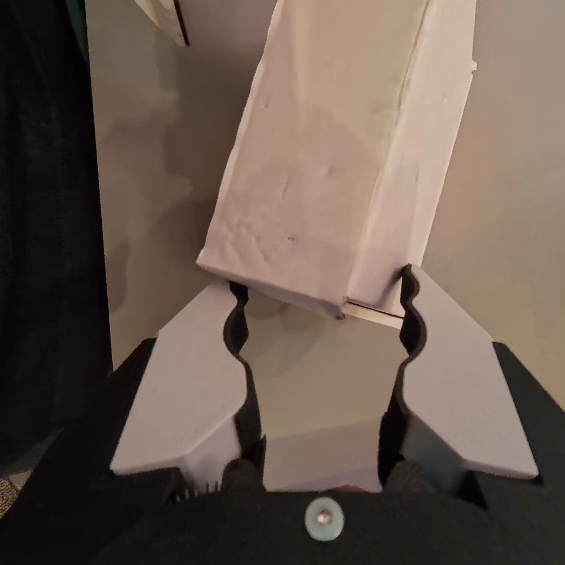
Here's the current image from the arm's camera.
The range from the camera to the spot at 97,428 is 7.1 cm.
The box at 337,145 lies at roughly 9.6 cm from the camera.
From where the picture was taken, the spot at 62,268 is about 20.5 cm away.
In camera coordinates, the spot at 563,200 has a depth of 25.8 cm.
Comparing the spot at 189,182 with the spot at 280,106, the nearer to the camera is the spot at 280,106.
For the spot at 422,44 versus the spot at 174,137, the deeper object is the spot at 174,137.
